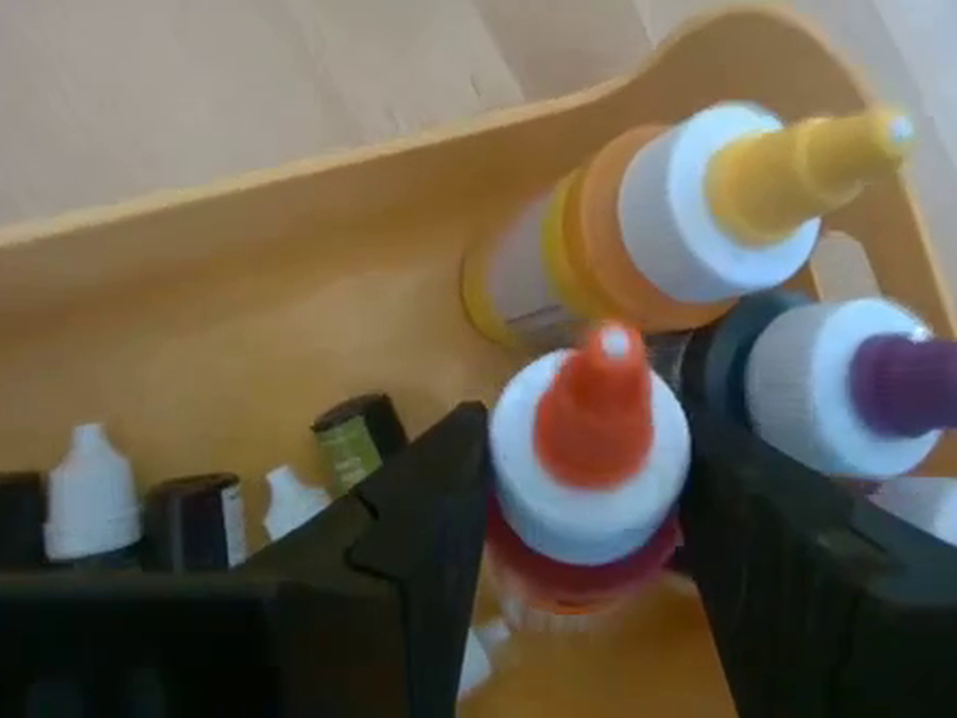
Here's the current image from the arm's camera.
**If a robot told to pick up whichever of the yellow-capped bottle at pixel (736, 192) or the purple-capped bottle at pixel (908, 383) is on the left grabbed the wrong one, which did it grab?**
The purple-capped bottle.

**From the camera's view, which side of the orange-capped red bottle at pixel (586, 439) faces away from the purple-capped bottle at pixel (908, 383), left or right, so a sideways reach there won't hit the purple-capped bottle at pixel (908, 383)?**
Left.

**After exchanging the two side halves of this picture, would the left half contain the yellow-capped bottle at pixel (736, 192)?**
Yes.

**If you rotated this photo by 180 degrees, would the orange-capped red bottle at pixel (586, 439) be the higher of the two, compared with the yellow-capped bottle at pixel (736, 192)?**
Yes.

